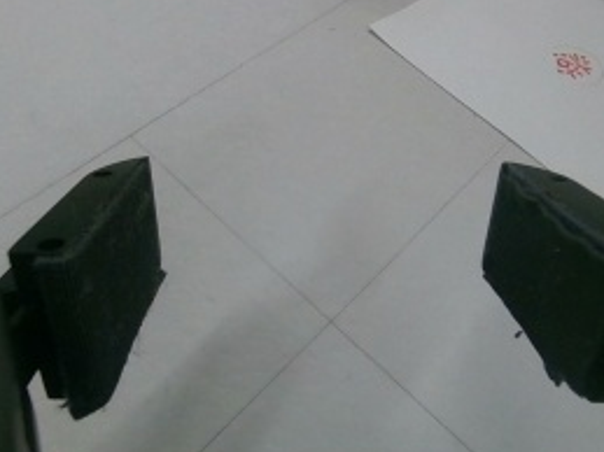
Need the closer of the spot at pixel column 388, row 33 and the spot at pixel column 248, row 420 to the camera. spot at pixel column 248, row 420
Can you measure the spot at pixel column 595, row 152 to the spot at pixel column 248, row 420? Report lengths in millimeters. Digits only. 155
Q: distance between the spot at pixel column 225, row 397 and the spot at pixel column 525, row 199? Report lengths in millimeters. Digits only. 85
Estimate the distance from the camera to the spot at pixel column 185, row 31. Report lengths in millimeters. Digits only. 200
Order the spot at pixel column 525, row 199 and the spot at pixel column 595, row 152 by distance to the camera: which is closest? spot at pixel column 525, row 199
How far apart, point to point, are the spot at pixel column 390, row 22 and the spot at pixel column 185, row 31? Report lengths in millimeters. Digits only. 85
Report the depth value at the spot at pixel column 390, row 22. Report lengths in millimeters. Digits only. 215
